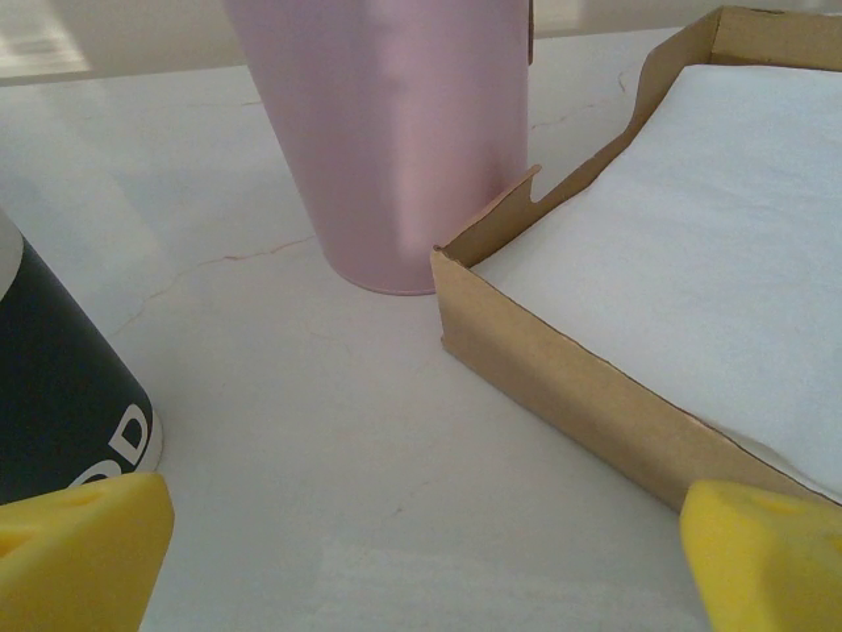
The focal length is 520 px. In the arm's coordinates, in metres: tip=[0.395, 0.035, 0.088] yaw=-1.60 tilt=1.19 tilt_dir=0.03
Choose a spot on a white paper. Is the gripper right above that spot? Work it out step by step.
White paper: pixel (691, 269)
Where the gripper would land: (460, 599)
Error right in the image ≈ 0.082 m
Error up in the image ≈ 0.085 m
Image right, in the arm's axes = (cos(yaw), sin(yaw)) = (cos(-1.60), sin(-1.60)) = (-0.029, -1.000)
Image up, in the arm's axes = (-sin(yaw), cos(yaw)) = (1.000, -0.029)
Move = error right · image right + error up · image up = 0.082 · (-0.029, -1.000) + 0.085 · (1.000, -0.029) = (0.083, -0.084) m
New position = tip + move = (0.395, 0.035) + (0.083, -0.084) = (0.478, -0.049) m
Length of the move = √(0.083² + (-0.084)²) = 0.118 m
Lined up (within 0.02 m)? 0.118 ≥ 0.02, so no
